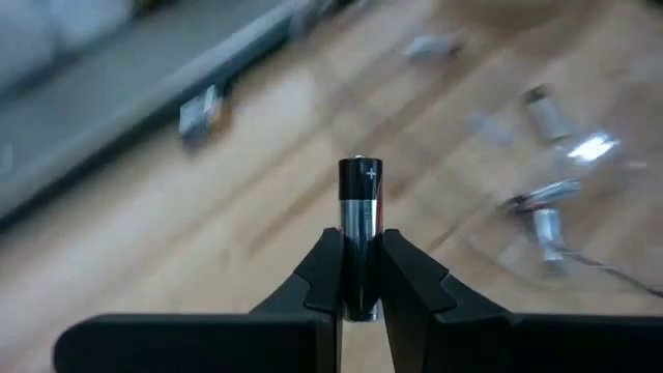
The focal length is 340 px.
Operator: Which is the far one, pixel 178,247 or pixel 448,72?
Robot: pixel 448,72
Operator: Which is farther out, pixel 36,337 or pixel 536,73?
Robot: pixel 536,73
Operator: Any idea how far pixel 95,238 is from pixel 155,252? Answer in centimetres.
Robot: 5.4 cm
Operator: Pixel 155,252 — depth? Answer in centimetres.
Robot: 26.5 cm
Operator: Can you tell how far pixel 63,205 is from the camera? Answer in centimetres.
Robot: 28.1 cm
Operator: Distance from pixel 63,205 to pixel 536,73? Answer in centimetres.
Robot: 43.7 cm
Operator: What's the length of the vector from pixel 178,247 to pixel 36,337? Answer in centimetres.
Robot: 11.8 cm
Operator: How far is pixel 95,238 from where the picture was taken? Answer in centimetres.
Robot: 27.1 cm
